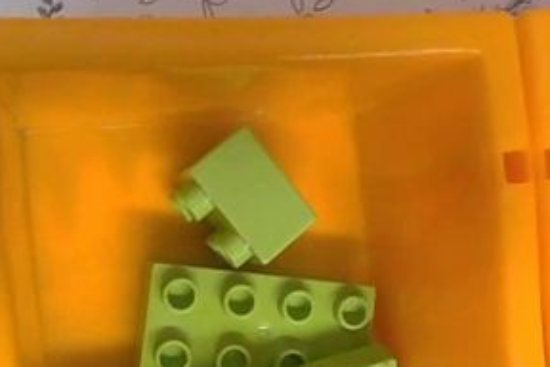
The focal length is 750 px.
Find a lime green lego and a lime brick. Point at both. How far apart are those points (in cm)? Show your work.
Lime green lego: pixel (235, 188), depth ≈ 19.3 cm
Lime brick: pixel (222, 327), depth ≈ 19.9 cm
Gap across the image ≈ 3.7 cm
Depth gap = 19.9 - 19.3 = 0.6 cm
Total distance = √(gap across the image² + depth gap²) = √(3.7² + 0.6²) = 3.7 cm
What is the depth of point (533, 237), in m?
0.163
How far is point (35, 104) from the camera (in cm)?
17.3
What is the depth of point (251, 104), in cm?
20.5
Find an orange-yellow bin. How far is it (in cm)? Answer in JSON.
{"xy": [392, 117], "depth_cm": 20.9}
